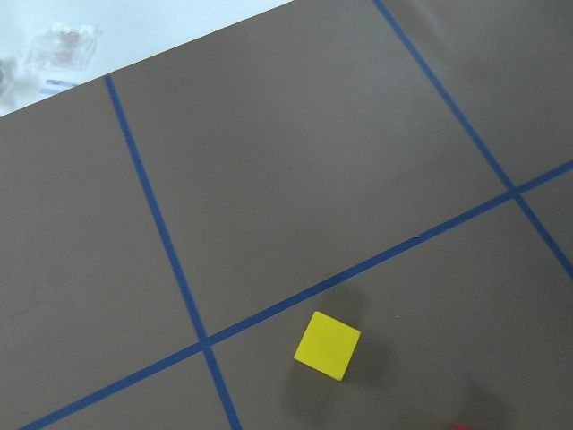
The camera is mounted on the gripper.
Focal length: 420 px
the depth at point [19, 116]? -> ~21.3 inches.
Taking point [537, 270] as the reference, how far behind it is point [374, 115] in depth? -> ~2.9 inches.
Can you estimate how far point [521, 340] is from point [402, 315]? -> ~4.8 inches.
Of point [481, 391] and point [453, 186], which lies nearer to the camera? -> Point [481, 391].
